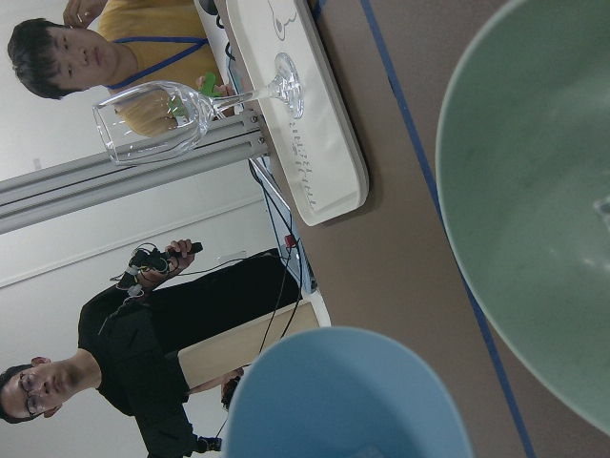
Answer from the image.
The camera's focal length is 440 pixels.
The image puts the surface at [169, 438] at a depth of 116.2cm.
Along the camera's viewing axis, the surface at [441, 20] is 23.0cm out.
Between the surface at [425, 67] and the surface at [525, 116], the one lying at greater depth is the surface at [425, 67].
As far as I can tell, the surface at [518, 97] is 15.9cm from the camera.
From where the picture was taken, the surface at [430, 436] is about 17.4cm away.
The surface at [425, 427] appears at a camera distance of 17.5cm.
